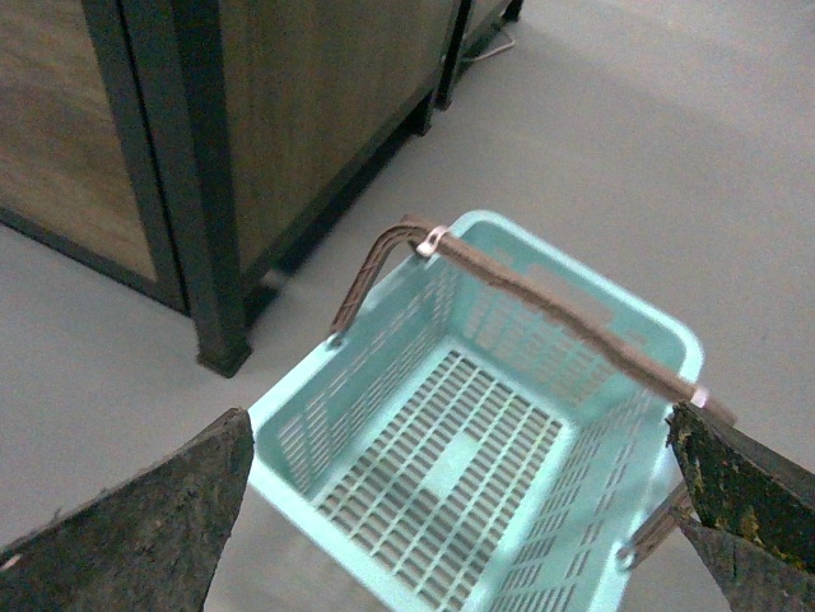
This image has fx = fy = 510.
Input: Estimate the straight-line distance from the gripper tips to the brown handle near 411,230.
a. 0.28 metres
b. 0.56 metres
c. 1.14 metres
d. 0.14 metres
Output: a
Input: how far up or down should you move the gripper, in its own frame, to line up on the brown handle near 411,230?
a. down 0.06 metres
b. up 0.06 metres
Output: a
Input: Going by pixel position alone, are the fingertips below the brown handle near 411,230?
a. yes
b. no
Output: a
